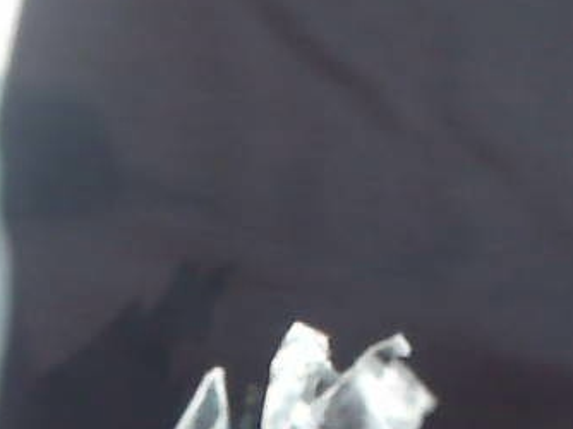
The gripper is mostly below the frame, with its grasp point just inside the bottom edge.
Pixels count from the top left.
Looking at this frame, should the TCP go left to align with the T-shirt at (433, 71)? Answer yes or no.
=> No
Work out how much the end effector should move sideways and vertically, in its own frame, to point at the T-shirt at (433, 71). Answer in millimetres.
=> 44 to the right; 24 down
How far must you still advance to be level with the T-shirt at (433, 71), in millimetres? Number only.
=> 144
